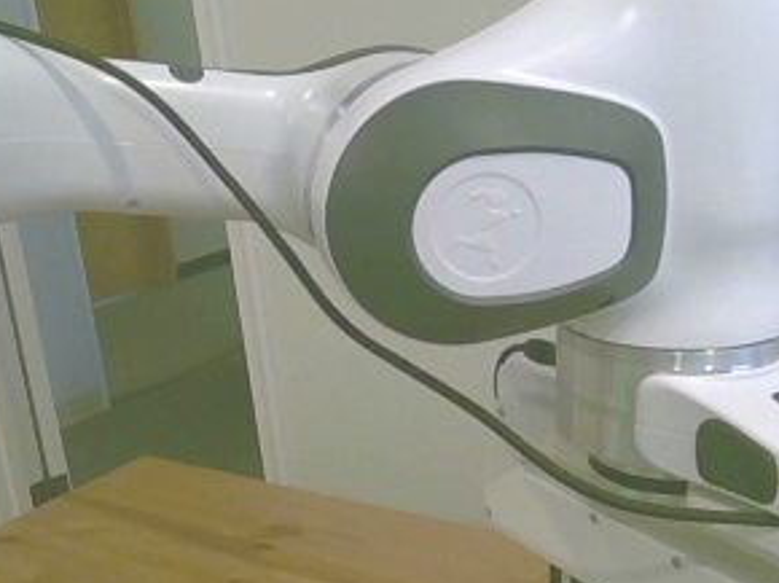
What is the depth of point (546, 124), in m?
0.315
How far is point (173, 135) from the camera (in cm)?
42.0
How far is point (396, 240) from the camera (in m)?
0.321
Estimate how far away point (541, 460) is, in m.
0.458
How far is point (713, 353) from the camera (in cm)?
35.4
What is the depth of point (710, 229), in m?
0.343
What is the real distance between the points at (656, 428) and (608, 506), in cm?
7.4
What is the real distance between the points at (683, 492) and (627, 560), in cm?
4.9
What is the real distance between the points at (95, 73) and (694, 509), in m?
0.278
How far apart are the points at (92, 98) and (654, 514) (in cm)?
26.9
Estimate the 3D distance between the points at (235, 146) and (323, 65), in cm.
5.5
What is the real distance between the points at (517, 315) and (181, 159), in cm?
16.2
